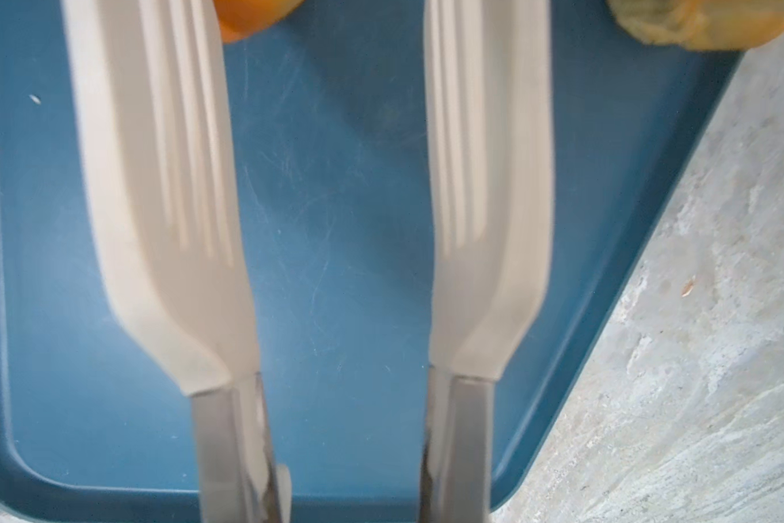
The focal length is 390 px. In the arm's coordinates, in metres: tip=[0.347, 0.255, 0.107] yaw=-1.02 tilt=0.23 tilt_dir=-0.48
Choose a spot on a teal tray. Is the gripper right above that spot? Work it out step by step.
Teal tray: pixel (337, 210)
Going straight down, the gripper lands at: (302, 336)
Error right in the picture ≈ 0.015 m
Error up in the picture ≈ 0.052 m
Picture right, in the arm's axes = (cos(yaw), sin(yaw)) = (cos(-1.02), sin(-1.02)) = (0.523, -0.852)
Picture up, in the arm's axes = (-sin(yaw), cos(yaw)) = (0.852, 0.523)
Move = error right × picture right + error up × picture up = 0.015 × (0.523, -0.852) + 0.052 × (0.852, 0.523) = (0.052, 0.014) m
Target = tip + move = (0.347, 0.255) + (0.052, 0.014) = (0.399, 0.269) m
Length of the move = √(0.052² + 0.014²) = 0.054 m
Lined up (within 0.02 m)? 0.054 ≥ 0.02, so no
